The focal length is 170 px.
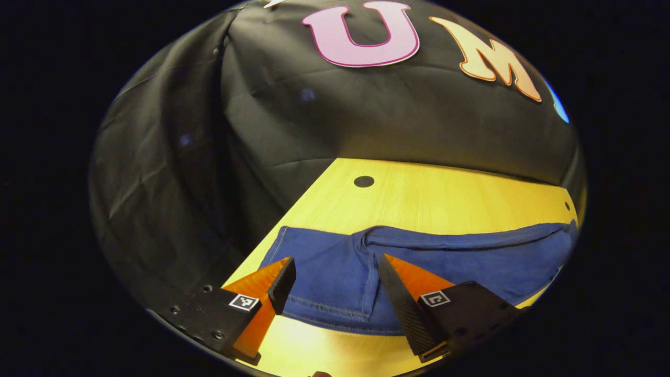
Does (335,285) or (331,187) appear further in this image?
(331,187)

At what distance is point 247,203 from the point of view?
71.0 cm

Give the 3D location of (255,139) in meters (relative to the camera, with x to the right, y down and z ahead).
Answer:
(-0.299, -0.222, 0.550)

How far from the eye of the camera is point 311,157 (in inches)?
20.52

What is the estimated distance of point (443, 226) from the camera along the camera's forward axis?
0.224 m

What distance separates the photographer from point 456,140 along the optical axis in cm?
29.9

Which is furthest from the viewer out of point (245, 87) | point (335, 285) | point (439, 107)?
point (245, 87)

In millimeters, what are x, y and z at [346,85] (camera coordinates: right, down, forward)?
(26, -282, 316)

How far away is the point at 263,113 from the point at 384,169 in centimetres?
43.1

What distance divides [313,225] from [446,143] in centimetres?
36.2

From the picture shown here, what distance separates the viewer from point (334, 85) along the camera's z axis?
0.326 m

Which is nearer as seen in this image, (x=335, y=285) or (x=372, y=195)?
(x=335, y=285)

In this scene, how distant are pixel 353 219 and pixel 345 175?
0.168 metres

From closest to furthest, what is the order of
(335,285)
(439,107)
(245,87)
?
(335,285) < (439,107) < (245,87)

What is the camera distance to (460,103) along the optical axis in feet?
0.770

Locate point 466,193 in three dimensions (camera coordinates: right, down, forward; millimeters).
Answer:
(276, 5, 274)

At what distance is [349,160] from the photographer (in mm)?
492

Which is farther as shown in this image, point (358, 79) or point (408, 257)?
point (358, 79)

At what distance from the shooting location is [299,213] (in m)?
0.323

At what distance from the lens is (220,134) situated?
553 millimetres

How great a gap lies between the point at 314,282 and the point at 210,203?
599mm

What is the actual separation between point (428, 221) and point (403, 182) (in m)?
0.133

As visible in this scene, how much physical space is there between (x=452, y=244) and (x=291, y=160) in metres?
0.537
